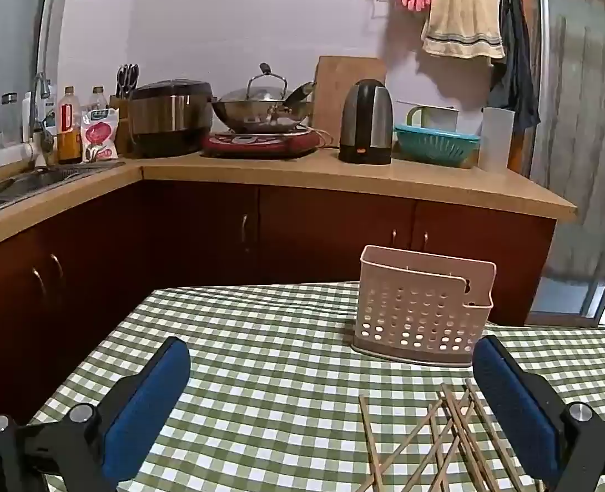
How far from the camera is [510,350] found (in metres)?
0.457

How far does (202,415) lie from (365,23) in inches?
51.36

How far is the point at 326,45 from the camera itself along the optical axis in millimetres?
1138

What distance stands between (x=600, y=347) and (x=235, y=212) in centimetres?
86.6

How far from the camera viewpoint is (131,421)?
0.238ft

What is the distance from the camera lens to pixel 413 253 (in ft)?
1.496

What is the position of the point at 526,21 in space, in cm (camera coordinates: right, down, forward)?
(79.2, -82.4, 84.1)

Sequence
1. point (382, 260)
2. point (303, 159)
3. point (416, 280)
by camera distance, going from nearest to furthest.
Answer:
point (416, 280) < point (382, 260) < point (303, 159)

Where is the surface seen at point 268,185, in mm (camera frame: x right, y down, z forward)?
(-81, -142, 797)

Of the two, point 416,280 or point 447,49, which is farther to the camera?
point 447,49

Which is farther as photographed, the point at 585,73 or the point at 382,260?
the point at 585,73

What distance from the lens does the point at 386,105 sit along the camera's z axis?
0.844m

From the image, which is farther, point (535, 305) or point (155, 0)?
point (535, 305)

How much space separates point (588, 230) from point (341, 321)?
63.64 inches

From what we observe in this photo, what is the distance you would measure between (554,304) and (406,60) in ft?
4.865

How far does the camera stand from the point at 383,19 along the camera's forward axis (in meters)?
1.052

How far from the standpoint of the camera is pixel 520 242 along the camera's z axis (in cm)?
70.1

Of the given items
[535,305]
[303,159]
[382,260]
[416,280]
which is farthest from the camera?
[535,305]

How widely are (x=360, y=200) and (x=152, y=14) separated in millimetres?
1370

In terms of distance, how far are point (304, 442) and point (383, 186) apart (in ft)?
1.802

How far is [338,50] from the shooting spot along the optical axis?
1136mm

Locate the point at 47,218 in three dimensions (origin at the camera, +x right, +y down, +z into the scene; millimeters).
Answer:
(-518, -54, 548)

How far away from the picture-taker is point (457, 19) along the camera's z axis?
0.909 metres
